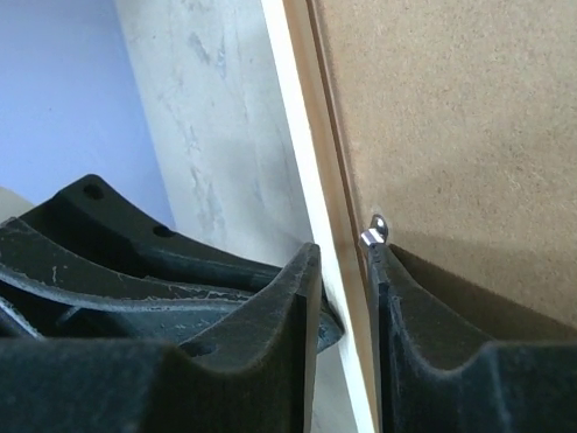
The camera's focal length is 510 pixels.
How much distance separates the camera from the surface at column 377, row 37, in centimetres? 12.5 cm
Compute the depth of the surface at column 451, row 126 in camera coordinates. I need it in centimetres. 11.0 cm
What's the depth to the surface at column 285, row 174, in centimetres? 23.1 cm
